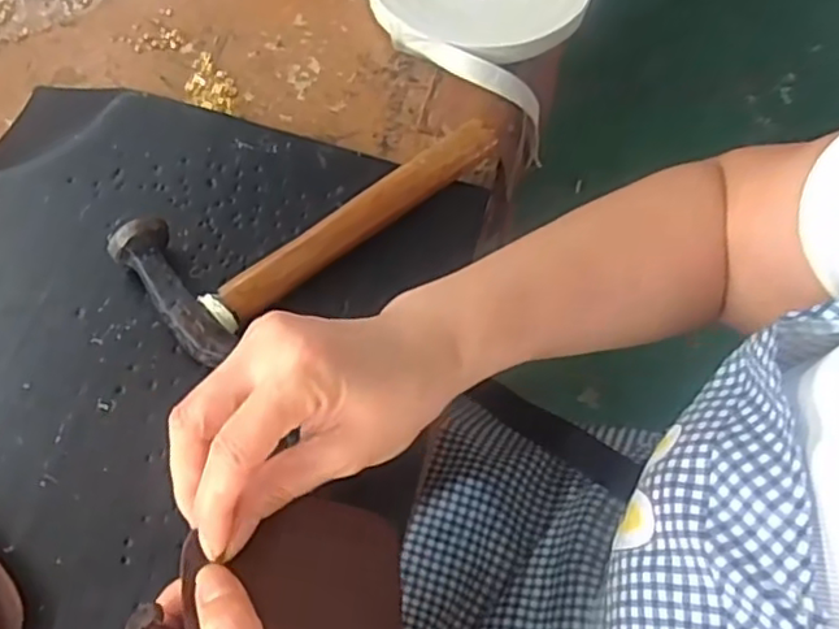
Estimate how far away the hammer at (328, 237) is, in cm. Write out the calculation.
Opposite edges: (181, 347), (479, 120)
Actual size across the line of sight ≈ 22.4 cm
Size in the image = √((479 - 181)² + (347 - 120)²) = 375 px
Focal length ≈ 760 px
Depth = focal length · actual size / size in the image = 760 · 22.4 / 375 = 45.4 cm
